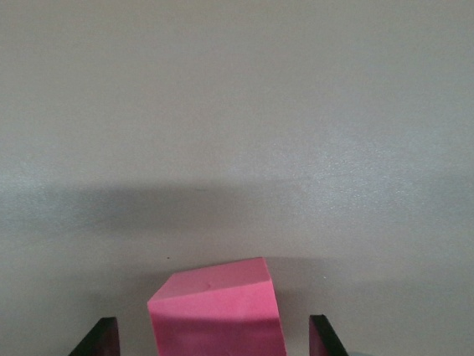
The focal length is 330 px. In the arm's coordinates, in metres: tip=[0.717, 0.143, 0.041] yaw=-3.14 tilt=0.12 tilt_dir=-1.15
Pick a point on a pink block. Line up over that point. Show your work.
Pink block: pixel (214, 314)
Going straight down, the gripper lands at: (215, 320)
Gap right in the image ≈ 0.002 m
Gap up in the image ≈ 0.009 m
Image right, in the arm's axes = (cos(yaw), sin(yaw)) = (cos(-3.14), sin(-3.14)) = (-1.000, -0.002)
Image up, in the arm's axes = (-sin(yaw), cos(yaw)) = (0.002, -1.000)
Move = gap right × image right + gap up × image up = 0.002 × (-1.000, -0.002) + 0.009 × (0.002, -1.000) = (-0.002, -0.009) m
Target = tip + move = (0.717, 0.143) + (-0.002, -0.009) = (0.715, 0.134) m
Length of the move = √((-0.002)² + (-0.009)²) = 0.009 m
Lined up before the move (within 0.02 m)? 0.009 < 0.02, so yes
